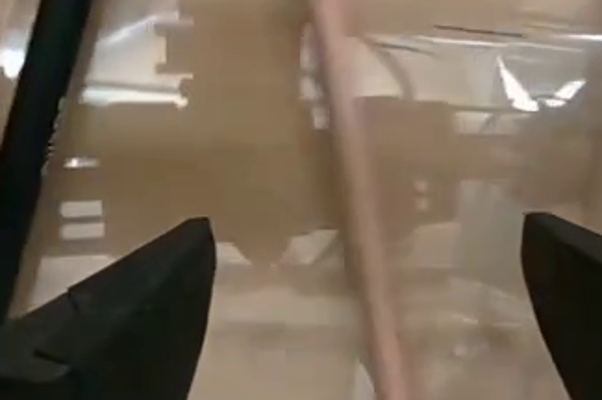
Figure out the three-component gripper-frame offset to the black stick. No need to be exact. Tell me briefly.
Estimate: 71 mm left, 18 mm up and 32 mm forward.

find the forward offset of the tan pencil from the fingertips along the gripper's axis
No need to be exact. Tell me briefly.
38 mm from the fingertips.

Is the arm lined up on the tan pencil, give or take 27 mm?
Yes.

